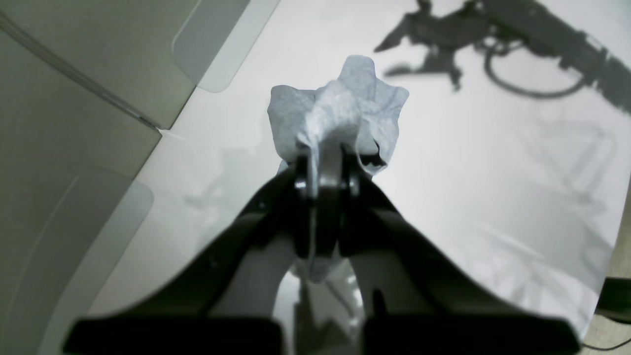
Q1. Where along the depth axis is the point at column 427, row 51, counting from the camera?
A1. 515 mm.

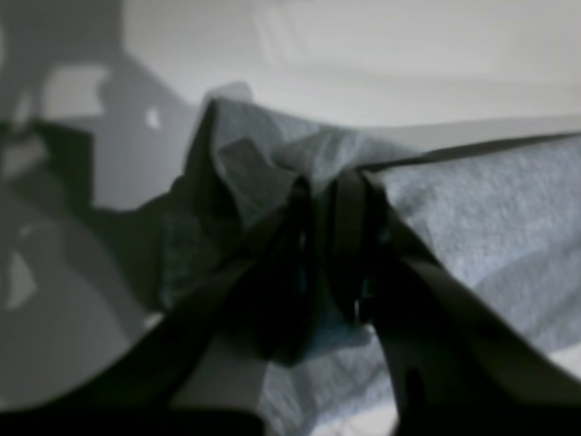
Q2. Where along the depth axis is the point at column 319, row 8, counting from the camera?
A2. 181 mm.

